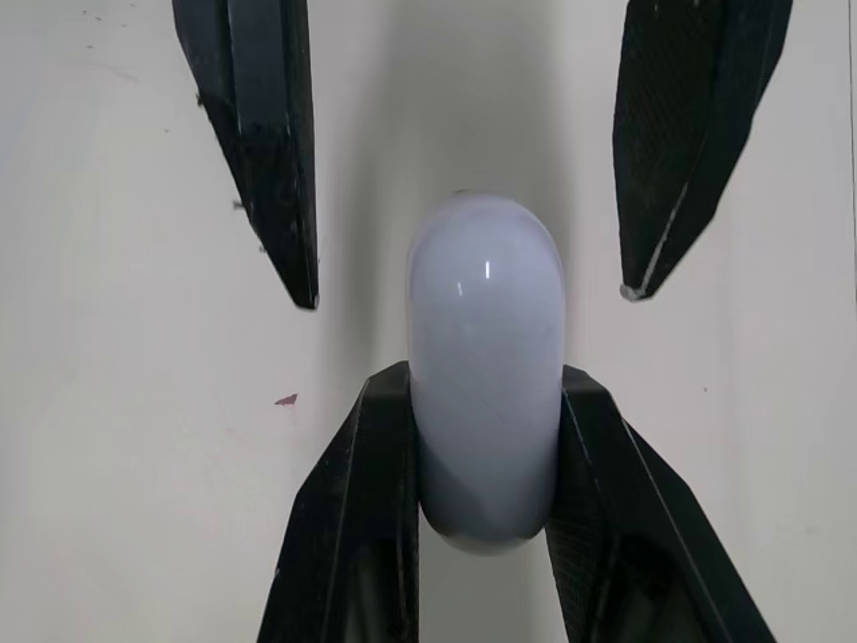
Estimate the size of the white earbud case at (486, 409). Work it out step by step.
True size ≈ 5.0 cm
Opposite edges: (486, 194), (486, 552)
Size in pixels = 552 - 194 = 358 px
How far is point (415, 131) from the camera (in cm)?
18.3
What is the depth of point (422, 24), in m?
0.190
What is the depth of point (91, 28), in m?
0.162
